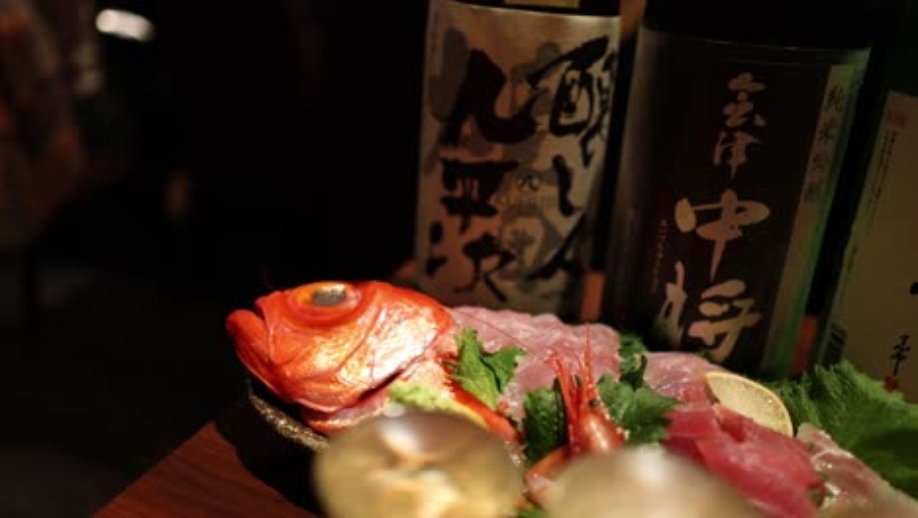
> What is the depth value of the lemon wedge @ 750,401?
62.0cm
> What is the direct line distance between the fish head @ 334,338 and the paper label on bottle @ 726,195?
21.8cm
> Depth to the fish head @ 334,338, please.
61.4cm
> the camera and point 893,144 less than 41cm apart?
nope
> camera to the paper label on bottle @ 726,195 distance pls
64.4cm
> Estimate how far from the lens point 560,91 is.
67.1cm
